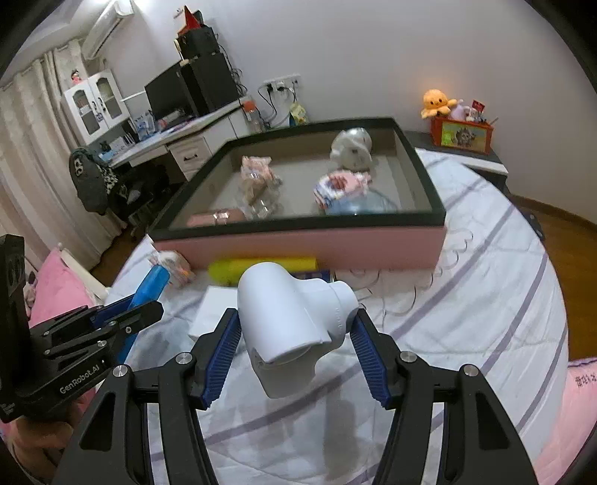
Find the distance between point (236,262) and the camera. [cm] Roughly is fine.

roughly 20 centimeters

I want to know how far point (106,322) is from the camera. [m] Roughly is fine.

roughly 0.12 meters

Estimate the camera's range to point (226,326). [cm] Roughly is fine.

roughly 9 centimeters

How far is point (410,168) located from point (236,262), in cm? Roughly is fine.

roughly 21 centimeters

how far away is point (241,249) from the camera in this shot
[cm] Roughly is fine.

roughly 19 centimeters

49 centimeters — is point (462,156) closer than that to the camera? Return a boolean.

false

